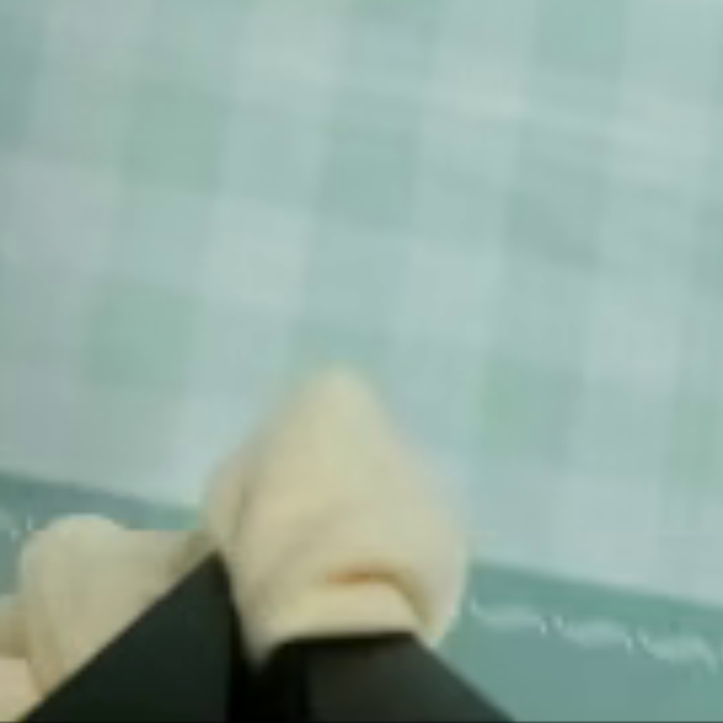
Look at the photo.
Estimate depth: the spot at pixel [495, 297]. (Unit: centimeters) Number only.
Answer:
52.0
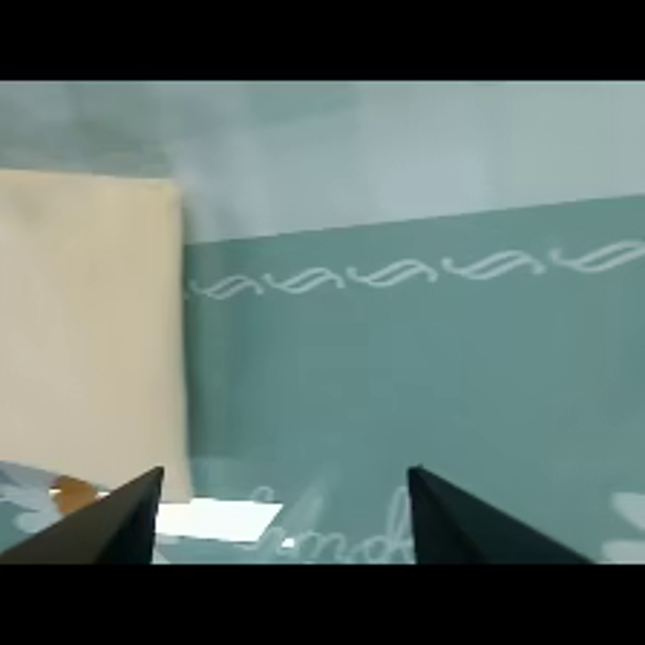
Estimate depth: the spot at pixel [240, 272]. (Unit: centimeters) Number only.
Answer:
27.6
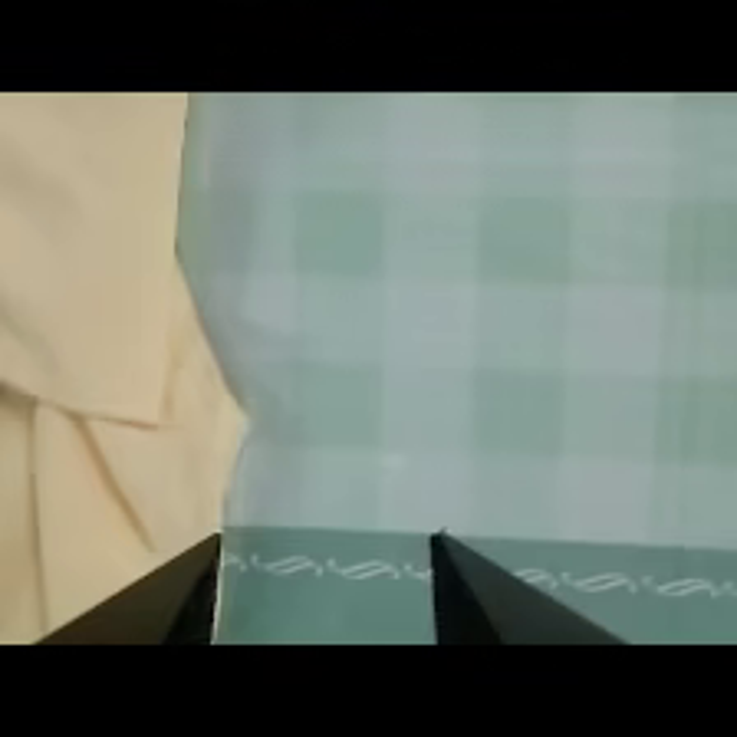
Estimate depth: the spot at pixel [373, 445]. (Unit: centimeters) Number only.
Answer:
35.8
